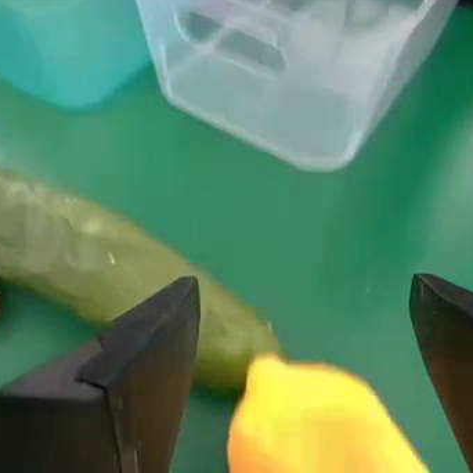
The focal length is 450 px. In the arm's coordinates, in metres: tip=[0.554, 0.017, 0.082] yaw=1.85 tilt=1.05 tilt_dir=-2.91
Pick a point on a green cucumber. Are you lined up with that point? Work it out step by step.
Green cucumber: at (76, 257)
Going straight down, the gripper lands at: (275, 370)
Offset right in the image ≈ -0.074 m
Offset up in the image ≈ 0.043 m
Image right, in the arm's axes = (cos(yaw), sin(yaw)) = (cos(1.85), sin(1.85)) = (-0.276, 0.961)
Image up, in the arm's axes = (-sin(yaw), cos(yaw)) = (-0.961, -0.276)
Move = offset right · image right + offset up · image up = -0.074 · (-0.276, 0.961) + 0.043 · (-0.961, -0.276) = (-0.021, -0.083) m
New position = tip + move = (0.554, 0.017) + (-0.021, -0.083) = (0.533, -0.066) m
Length of the move = √((-0.021)² + (-0.083)²) = 0.086 m
Lined up (within 0.02 m)? 0.086 ≥ 0.02, so no
